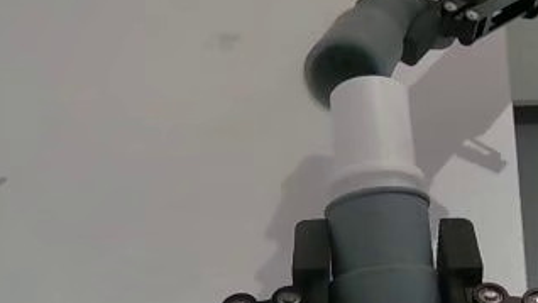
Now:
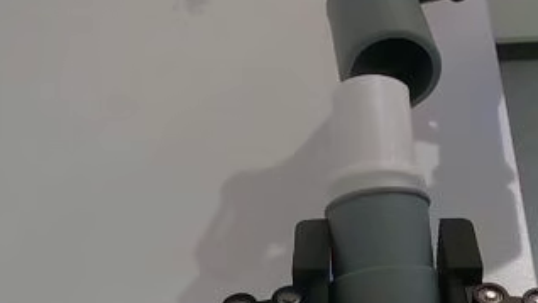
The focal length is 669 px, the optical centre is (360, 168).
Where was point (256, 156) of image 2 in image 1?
[268, 181]
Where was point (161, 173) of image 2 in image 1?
[178, 193]
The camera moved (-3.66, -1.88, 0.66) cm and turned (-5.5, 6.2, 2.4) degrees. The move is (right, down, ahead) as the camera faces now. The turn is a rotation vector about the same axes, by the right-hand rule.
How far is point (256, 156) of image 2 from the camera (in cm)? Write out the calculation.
Match in image 1: (268, 181)
Lens distortion: small
With the camera's turn undone = (268, 181) rotated by (5.5, -6.2, -2.4) degrees = (192, 122)
Shift in x = 192 − 256 = -64 px
Pixels from centre = 192 − 360 = -168 px
Depth = (focal length × move right − pixels from centre × move ahead) / shift = (669 × (-3.66) − (-168) × 0.66) / (-64) = (-2448.54 − (-110.88)) / (-64) = -2337.66 / (-64) = 36.5 cm
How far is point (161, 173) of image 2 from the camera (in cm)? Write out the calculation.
Match in image 1: (178, 193)
Lens distortion: small
With the camera's turn undone = (178, 193) rotated by (5.5, -6.2, -2.4) degrees = (97, 138)
Shift in x = 97 − 161 = -64 px
Pixels from centre = 97 − 360 = -263 px
Depth = (focal length × move right − pixels from centre × move ahead) / shift = (669 × (-3.66) − (-263) × 0.66) / (-64) = (-2448.54 − (-173.58)) / (-64) = -2274.96 / (-64) = 35.5 cm
